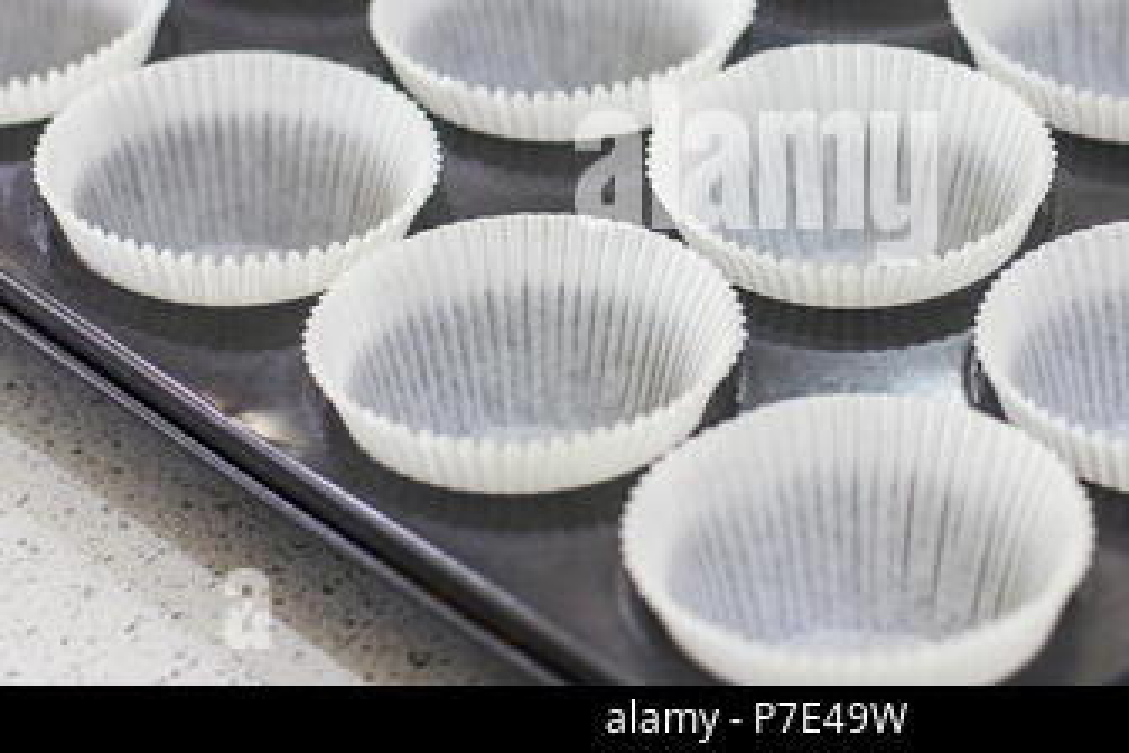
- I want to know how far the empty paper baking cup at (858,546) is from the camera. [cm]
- The empty paper baking cup at (858,546) sits about 68 centimeters away.
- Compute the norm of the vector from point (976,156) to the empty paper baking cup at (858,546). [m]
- Looks like 0.10 meters.
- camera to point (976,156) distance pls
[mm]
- 751 millimeters from the camera.
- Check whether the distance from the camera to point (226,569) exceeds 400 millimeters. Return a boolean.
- True
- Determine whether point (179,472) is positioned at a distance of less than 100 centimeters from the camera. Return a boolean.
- True
